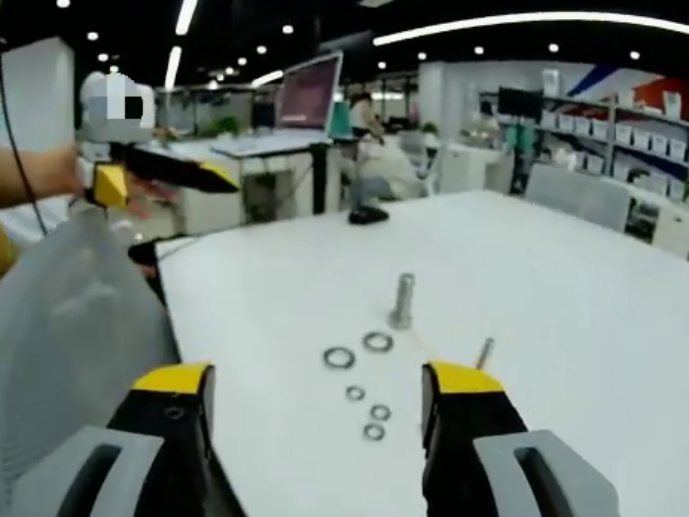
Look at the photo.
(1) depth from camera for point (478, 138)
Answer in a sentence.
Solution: The distance between the lens and point (478, 138) is 3147 millimeters.
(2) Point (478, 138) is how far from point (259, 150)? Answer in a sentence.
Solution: A straight line from point (259, 150) to point (478, 138) would be 3146 millimeters long.
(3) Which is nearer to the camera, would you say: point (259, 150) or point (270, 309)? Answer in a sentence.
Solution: The nearer to the camera, of point (259, 150) and point (270, 309), is point (270, 309).
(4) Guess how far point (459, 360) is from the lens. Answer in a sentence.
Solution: In this image, the depth of point (459, 360) is roughly 331 millimeters.
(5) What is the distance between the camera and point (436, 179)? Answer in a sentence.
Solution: The depth at point (436, 179) is 2483 millimeters.
